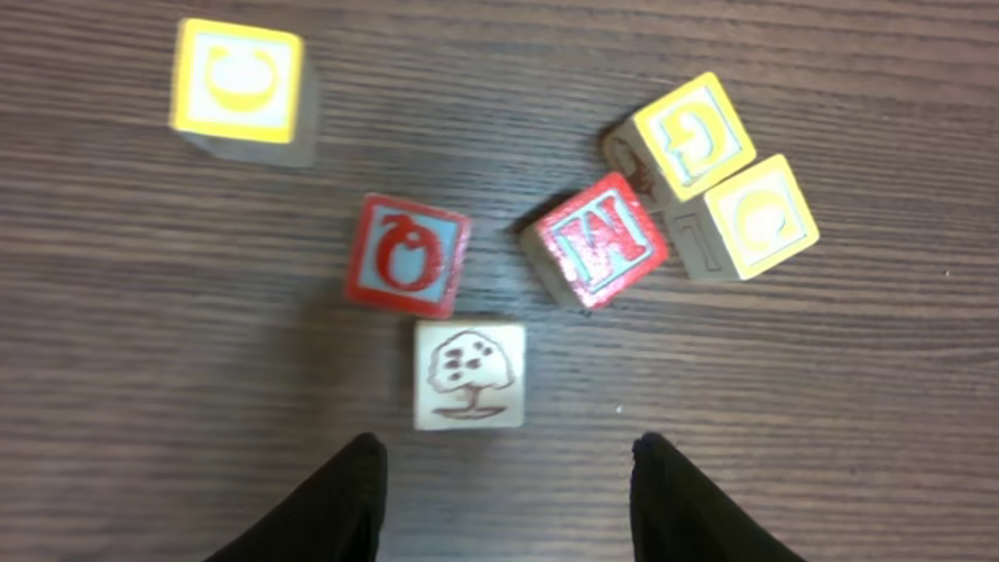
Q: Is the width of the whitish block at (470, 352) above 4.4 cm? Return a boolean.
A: false
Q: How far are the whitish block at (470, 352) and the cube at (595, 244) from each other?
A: 4.7 cm
